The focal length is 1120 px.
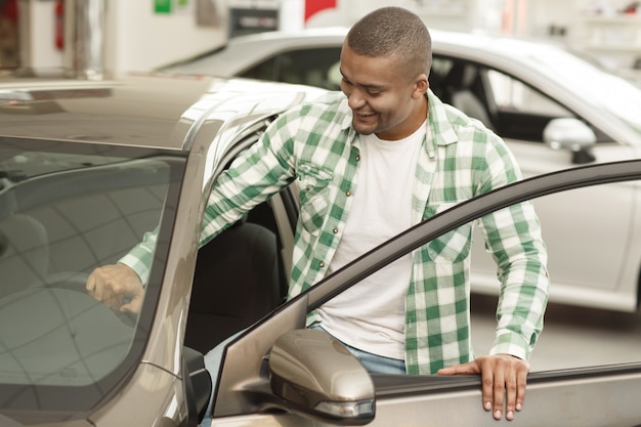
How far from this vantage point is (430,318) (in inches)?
91.7

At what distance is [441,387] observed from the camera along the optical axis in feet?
6.29

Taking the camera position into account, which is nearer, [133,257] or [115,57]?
[133,257]

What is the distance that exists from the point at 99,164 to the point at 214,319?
626mm

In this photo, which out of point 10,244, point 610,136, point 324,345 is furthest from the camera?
point 610,136

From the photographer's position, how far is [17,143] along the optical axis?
2.27m

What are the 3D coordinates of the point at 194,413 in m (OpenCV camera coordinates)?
(-0.21, 0.33, 1.85)

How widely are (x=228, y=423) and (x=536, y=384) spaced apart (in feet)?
1.78

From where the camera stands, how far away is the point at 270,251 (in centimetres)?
274

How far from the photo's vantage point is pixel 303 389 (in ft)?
5.65

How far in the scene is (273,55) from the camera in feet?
20.1

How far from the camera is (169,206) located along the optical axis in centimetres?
209

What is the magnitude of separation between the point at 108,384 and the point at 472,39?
433cm

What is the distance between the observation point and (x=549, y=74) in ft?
18.1

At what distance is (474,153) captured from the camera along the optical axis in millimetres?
2363

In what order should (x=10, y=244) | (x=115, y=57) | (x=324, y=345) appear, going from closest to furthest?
(x=324, y=345)
(x=10, y=244)
(x=115, y=57)

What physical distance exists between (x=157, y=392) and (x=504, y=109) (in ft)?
17.8

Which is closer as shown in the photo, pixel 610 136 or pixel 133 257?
pixel 133 257

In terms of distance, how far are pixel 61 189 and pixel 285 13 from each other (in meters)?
7.31

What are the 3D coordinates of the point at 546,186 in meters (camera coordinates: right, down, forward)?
(0.41, -0.05, 2.02)

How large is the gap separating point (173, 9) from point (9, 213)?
31.5ft

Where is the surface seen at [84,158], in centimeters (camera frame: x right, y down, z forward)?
(-47, -11, 223)
